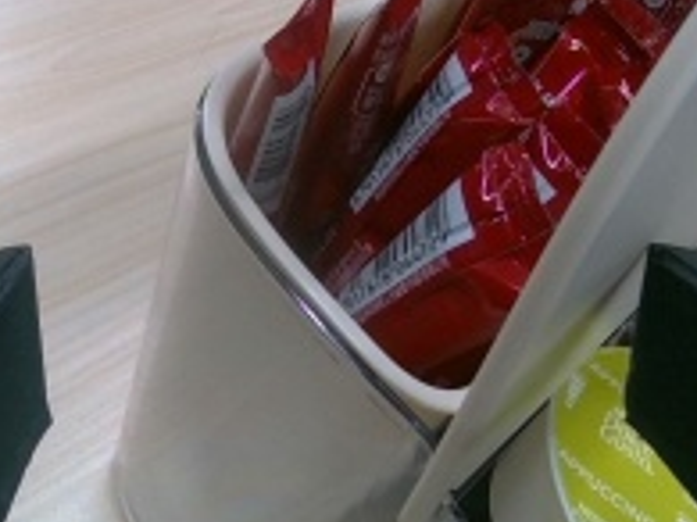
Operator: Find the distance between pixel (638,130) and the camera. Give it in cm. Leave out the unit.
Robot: 7
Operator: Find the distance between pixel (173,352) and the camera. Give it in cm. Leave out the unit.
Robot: 15
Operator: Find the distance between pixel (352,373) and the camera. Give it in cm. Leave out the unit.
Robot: 11
